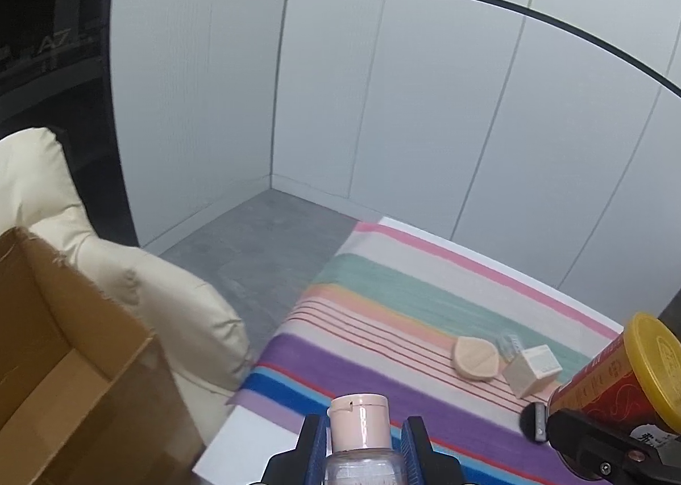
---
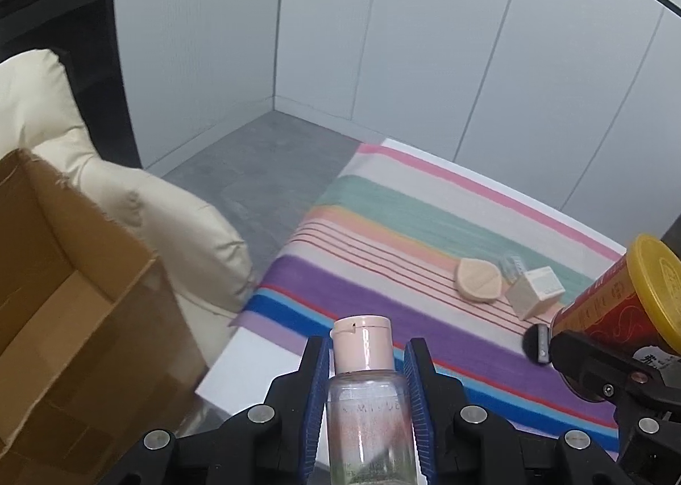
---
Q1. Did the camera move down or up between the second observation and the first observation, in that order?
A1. up

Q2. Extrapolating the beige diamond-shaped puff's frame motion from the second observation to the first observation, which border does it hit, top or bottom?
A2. bottom

